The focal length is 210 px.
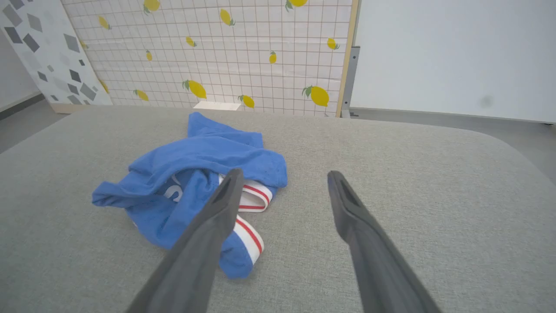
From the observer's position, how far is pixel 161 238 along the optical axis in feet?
0.65

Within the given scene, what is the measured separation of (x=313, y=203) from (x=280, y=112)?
69.4 cm

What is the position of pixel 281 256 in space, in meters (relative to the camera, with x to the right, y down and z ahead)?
(0.004, 0.106, 0.224)

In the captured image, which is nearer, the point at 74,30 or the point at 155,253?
the point at 155,253

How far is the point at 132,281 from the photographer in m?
0.20

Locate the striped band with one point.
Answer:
(254,195)

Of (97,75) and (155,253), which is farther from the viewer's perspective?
(97,75)

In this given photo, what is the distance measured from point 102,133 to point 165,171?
12.32 inches

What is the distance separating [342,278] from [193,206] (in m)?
0.16

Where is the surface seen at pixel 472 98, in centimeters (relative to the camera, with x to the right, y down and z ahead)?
(77.5, -22.6, 82.7)

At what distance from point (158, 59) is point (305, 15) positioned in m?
0.63

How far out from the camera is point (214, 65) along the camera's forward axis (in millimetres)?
859

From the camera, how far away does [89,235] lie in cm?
23.7

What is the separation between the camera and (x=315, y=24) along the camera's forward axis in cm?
69.5

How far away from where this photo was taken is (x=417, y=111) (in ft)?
3.00

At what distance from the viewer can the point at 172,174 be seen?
21.2 cm

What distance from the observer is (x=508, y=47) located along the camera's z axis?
69.6 centimetres

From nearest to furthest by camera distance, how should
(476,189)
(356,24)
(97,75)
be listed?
1. (476,189)
2. (356,24)
3. (97,75)
